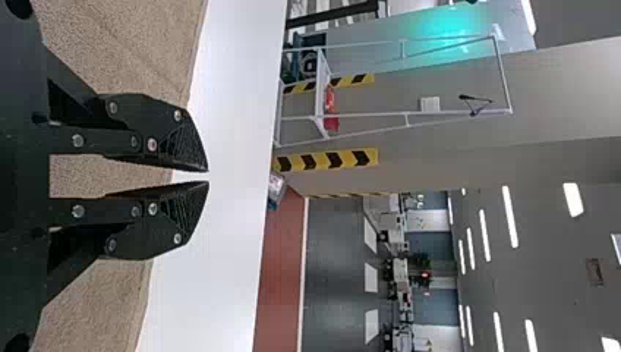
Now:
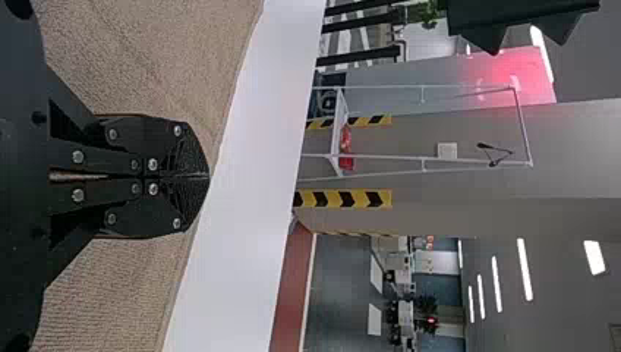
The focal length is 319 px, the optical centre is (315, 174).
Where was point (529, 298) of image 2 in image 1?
[515, 245]
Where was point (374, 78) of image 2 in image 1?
[355, 36]
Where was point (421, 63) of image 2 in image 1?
[403, 17]
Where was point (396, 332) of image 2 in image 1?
[392, 288]
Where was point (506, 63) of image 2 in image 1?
[488, 12]
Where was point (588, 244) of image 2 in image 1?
[567, 186]
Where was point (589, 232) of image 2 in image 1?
[566, 174]
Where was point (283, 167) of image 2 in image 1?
[260, 108]
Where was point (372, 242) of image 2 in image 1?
[364, 203]
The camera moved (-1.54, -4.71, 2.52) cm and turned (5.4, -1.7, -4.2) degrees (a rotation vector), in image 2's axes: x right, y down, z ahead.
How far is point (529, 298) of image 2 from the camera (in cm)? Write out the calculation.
Same point in image 1: (515, 245)
Lens distortion: small
Corrected for the turn = (515, 245) rotated by (-5.4, 1.7, 4.2) degrees = (527, 295)
Disparity in y = 295 − 298 = -3 px, too small to triangulate
Estimated depth ≈ 522.5 cm
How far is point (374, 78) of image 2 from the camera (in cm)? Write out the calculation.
Same point in image 1: (355, 36)
Lens distortion: small
Corrected for the turn = (355, 36) rotated by (-5.4, 1.7, 4.2) degrees = (372, 73)
Disparity in y = 73 − 78 = -5 px, too small to triangulate
Estimated depth ≈ 261.9 cm
